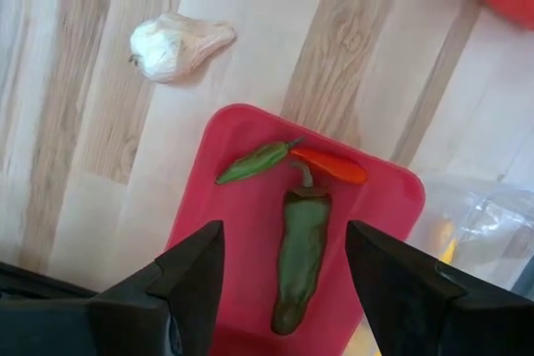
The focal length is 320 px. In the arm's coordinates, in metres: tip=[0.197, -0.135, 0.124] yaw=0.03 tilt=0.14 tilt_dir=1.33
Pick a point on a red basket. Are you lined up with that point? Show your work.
Red basket: pixel (244, 138)
Spot straight below the gripper: (265, 171)
Gap right in the image: about -0.014 m
Gap up in the image: about 0.022 m
Image right, in the arm's axes = (cos(yaw), sin(yaw)) = (cos(0.03), sin(0.03)) = (1.000, 0.030)
Image up, in the arm's axes = (-sin(yaw), cos(yaw)) = (-0.030, 1.000)
Move = gap right * image right + gap up * image up = -0.014 * (1.000, 0.030) + 0.022 * (-0.030, 1.000) = (-0.015, 0.022) m
New position = tip + move = (0.197, -0.135) + (-0.015, 0.022) = (0.182, -0.113) m
Length of the move = sqrt((-0.015)^2 + 0.022^2) = 0.027 m
Lined up (within 0.02 m)? 0.027 >= 0.02, so no
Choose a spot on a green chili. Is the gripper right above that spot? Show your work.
Green chili: pixel (252, 162)
Spot straight below the gripper: (265, 171)
Gap right in the image: about -0.009 m
Gap up in the image: about 0.006 m
Image right, in the arm's axes = (cos(yaw), sin(yaw)) = (cos(0.03), sin(0.03)) = (1.000, 0.030)
Image up, in the arm's axes = (-sin(yaw), cos(yaw)) = (-0.030, 1.000)
Move = gap right * image right + gap up * image up = -0.009 * (1.000, 0.030) + 0.006 * (-0.030, 1.000) = (-0.009, 0.006) m
New position = tip + move = (0.197, -0.135) + (-0.009, 0.006) = (0.188, -0.129) m
Length of the move = sqrt((-0.009)^2 + 0.006^2) = 0.011 m
Lined up (within 0.02 m)? 0.011 < 0.02, so yes
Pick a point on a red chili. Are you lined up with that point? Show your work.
Red chili: pixel (329, 165)
Spot straight below the gripper: (265, 171)
Gap right in the image: about 0.045 m
Gap up in the image: about 0.004 m
Image right, in the arm's axes = (cos(yaw), sin(yaw)) = (cos(0.03), sin(0.03)) = (1.000, 0.030)
Image up, in the arm's axes = (-sin(yaw), cos(yaw)) = (-0.030, 1.000)
Move = gap right * image right + gap up * image up = 0.045 * (1.000, 0.030) + 0.004 * (-0.030, 1.000) = (0.045, 0.005) m
New position = tip + move = (0.197, -0.135) + (0.045, 0.005) = (0.242, -0.130) m
Length of the move = sqrt(0.045^2 + 0.005^2) = 0.045 m
Lined up (within 0.02 m)? 0.045 >= 0.02, so no
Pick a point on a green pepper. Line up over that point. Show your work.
Green pepper: pixel (302, 258)
Spot straight below the gripper: (265, 171)
Gap right in the image: about 0.023 m
Gap up in the image: about -0.056 m
Image right, in the arm's axes = (cos(yaw), sin(yaw)) = (cos(0.03), sin(0.03)) = (1.000, 0.030)
Image up, in the arm's axes = (-sin(yaw), cos(yaw)) = (-0.030, 1.000)
Move = gap right * image right + gap up * image up = 0.023 * (1.000, 0.030) + (-0.056) * (-0.030, 1.000) = (0.025, -0.055) m
New position = tip + move = (0.197, -0.135) + (0.025, -0.055) = (0.222, -0.190) m
Length of the move = sqrt(0.025^2 + (-0.055)^2) = 0.060 m
Lined up already (within 0.02 m)? 0.060 >= 0.02, so no
